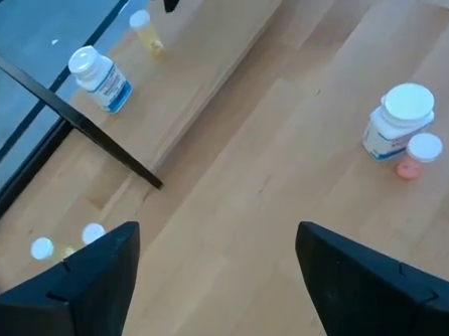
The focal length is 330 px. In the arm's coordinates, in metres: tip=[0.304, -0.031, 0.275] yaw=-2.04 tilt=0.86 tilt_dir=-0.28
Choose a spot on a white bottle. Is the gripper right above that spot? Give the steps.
White bottle: at (401, 120)
Spot straight below the gripper: (250, 321)
Offset right in the picture ≈ 0.157 m
Offset up in the picture ≈ 0.158 m
Picture right, in the arm's axes = (cos(yaw), sin(yaw)) = (cos(-2.04), sin(-2.04)) = (-0.452, -0.892)
Picture up, in the arm's axes = (-sin(yaw), cos(yaw)) = (0.892, -0.452)
Move = offset right · picture right + offset up · picture up = 0.157 · (-0.452, -0.892) + 0.158 · (0.892, -0.452) = (0.070, -0.211) m
New position = tip + move = (0.304, -0.031) + (0.070, -0.211) = (0.374, -0.242) m
Distance to move = √(0.070² + (-0.211)²) = 0.222 m
Lined up (within 0.02 m)? 0.222 ≥ 0.02, so no
